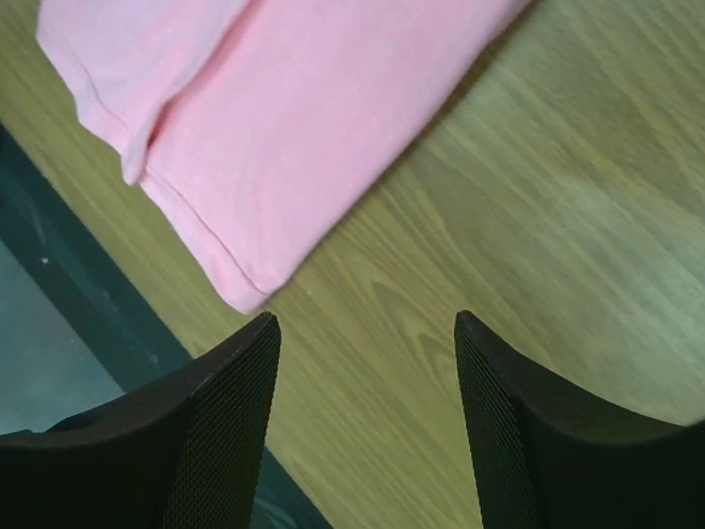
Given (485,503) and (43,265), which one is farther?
(43,265)

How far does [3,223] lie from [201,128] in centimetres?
29.5

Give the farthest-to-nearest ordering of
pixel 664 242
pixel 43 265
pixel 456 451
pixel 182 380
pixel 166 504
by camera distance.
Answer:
1. pixel 43 265
2. pixel 456 451
3. pixel 664 242
4. pixel 182 380
5. pixel 166 504

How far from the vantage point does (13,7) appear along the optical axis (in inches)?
13.45

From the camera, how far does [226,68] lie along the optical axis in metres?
0.27

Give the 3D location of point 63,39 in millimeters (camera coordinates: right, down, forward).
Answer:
(-176, -137, 324)

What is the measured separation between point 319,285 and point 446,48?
14.3 centimetres

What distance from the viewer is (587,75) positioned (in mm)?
176

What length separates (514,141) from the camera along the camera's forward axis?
0.20 metres

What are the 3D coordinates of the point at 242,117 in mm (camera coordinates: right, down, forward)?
(-56, -75, 272)

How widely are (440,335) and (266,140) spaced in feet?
0.43

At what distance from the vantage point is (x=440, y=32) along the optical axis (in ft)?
0.65

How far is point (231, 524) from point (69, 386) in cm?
52.0

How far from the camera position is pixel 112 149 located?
34.7cm

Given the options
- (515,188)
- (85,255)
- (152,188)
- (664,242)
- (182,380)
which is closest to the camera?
(182,380)

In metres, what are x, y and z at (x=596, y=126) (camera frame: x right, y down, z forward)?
(0.087, -0.049, 0.181)

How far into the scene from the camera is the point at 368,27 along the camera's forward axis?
213 mm

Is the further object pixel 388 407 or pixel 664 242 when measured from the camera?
pixel 388 407

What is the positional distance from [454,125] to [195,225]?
0.609 feet

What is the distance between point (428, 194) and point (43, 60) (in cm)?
28.1

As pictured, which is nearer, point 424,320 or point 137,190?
point 424,320

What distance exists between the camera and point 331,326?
300 millimetres

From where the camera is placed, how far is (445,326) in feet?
0.84
